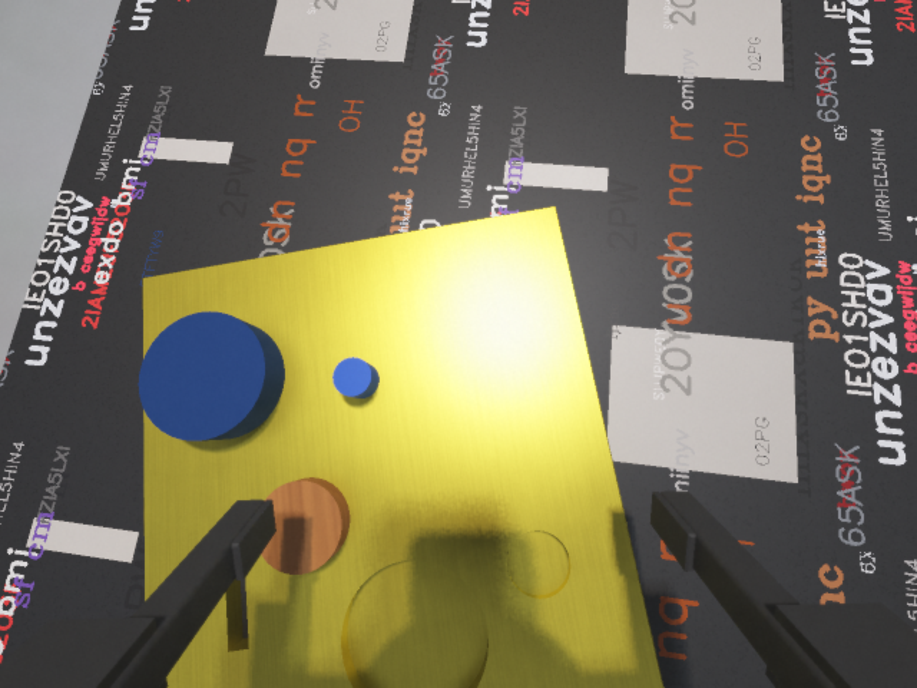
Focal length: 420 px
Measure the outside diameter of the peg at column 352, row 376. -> 0.6 inches
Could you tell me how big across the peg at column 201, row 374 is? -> 1.9 inches
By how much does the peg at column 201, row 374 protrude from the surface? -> 0.6 inches
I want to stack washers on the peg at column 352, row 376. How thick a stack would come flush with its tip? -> 0.5 inches
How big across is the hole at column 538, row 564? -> 0.9 inches
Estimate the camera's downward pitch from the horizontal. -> 78°
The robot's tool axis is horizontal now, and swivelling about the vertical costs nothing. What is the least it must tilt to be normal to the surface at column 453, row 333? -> 90°
